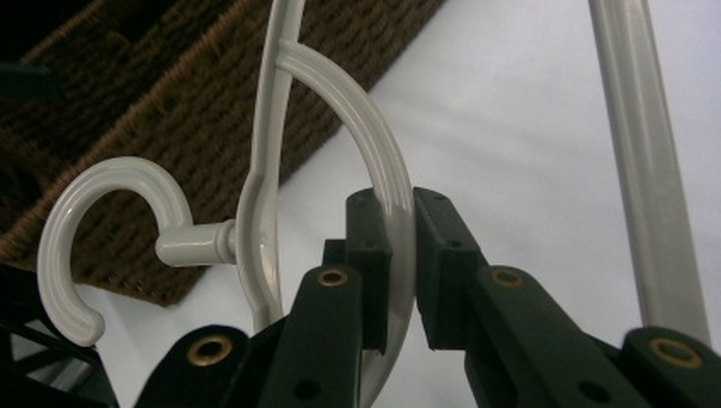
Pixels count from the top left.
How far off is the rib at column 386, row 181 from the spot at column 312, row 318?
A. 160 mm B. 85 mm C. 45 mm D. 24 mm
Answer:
C
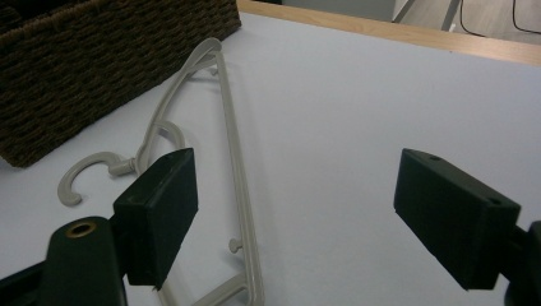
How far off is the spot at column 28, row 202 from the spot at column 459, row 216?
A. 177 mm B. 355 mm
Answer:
B
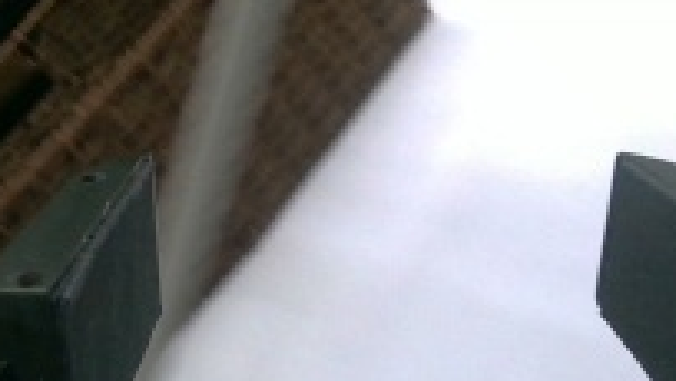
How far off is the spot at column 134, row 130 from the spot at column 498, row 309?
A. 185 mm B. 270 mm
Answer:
A
